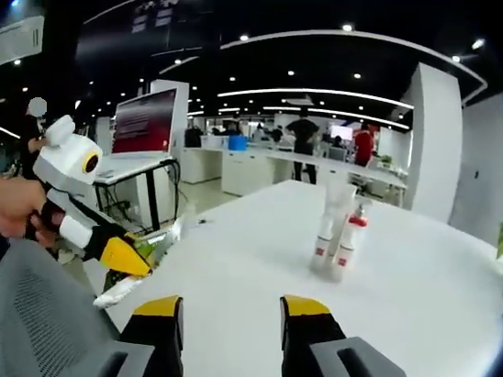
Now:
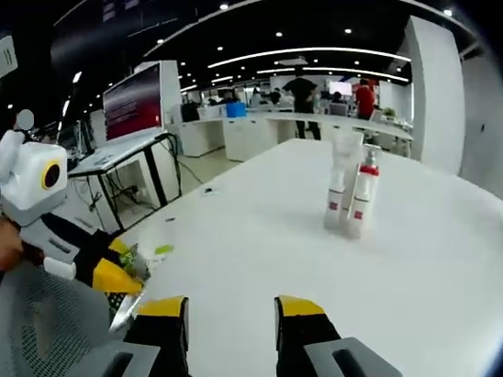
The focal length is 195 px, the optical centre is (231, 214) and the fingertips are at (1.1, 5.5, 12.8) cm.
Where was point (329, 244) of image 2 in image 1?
[313, 285]
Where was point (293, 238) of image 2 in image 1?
[279, 277]
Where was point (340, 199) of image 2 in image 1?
[326, 246]
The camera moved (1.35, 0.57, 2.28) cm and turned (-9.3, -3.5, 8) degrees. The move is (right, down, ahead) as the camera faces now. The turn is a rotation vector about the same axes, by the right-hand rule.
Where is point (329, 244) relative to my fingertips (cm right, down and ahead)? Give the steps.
Match in image 1: (313, 285)
Lens distortion: too large to triangulate
Depth by eye: about 31.4 cm
Right of the camera: about 17.7 cm
Down from the camera: about 5.4 cm
Offset = (right, down, depth) - fingertips = (17.7, 5.4, 31.4) - (1.1, 5.5, 12.8) = (16.6, -0.1, 18.6) cm
Between the fingers? no
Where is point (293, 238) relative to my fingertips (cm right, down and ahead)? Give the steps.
Match in image 1: (279, 277)
Lens distortion: small
Corrected for the turn = (279, 277) rotated by (9.3, 3.5, -8) degrees = (296, 237)
Parallax in x = 296 - 293 = 3 px, too small to triangulate
Depth by eye: about 34.2 cm
Right of the camera: about 11.4 cm
Down from the camera: about 4.5 cm
Offset = (right, down, depth) - fingertips = (11.4, 4.5, 34.2) - (1.1, 5.5, 12.8) = (10.3, -1.0, 21.4) cm
Between the fingers? no
